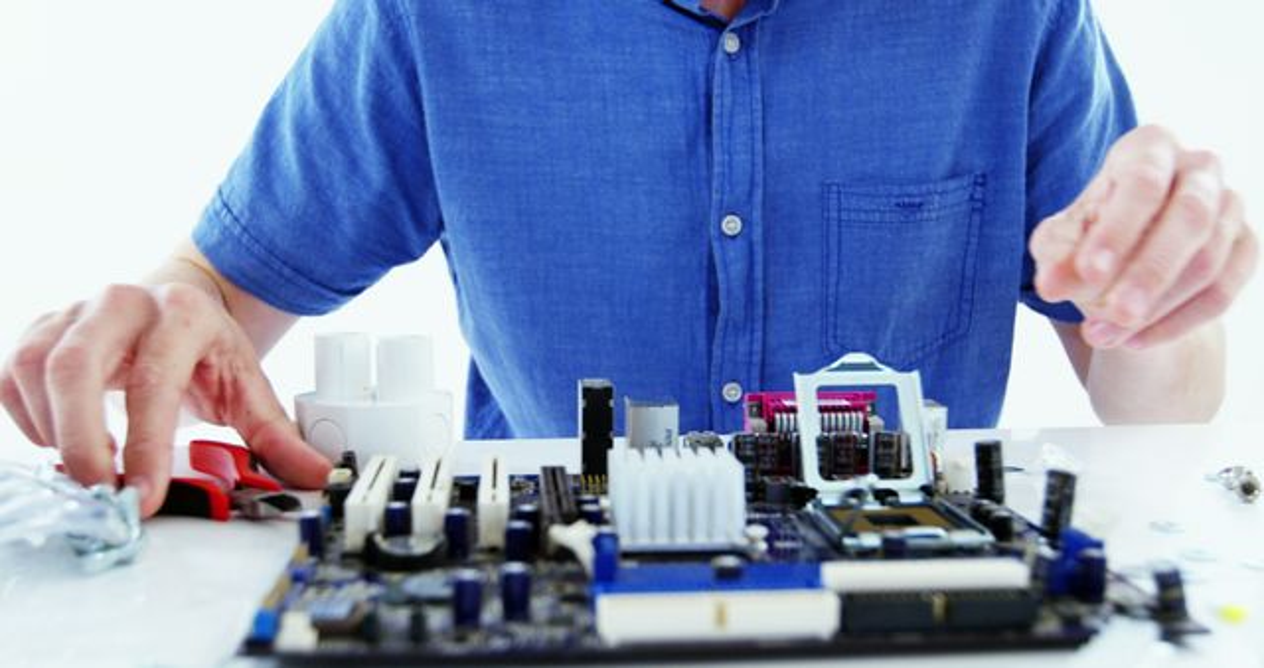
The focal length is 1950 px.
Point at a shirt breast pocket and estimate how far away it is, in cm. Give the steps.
Pixel: (899, 265)
Edge pixels: (868, 350), (933, 182)
Apparent span = √((933 − 868)² + (350 − 182)²) = 180 px
Real span ≈ 12.3 cm
Distance = focal length × real span ÷ apparent span = 1950 × 12.3 ÷ 180 = 133.2 cm
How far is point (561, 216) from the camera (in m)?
1.33
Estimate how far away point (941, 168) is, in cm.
133.3
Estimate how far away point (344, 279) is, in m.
1.41
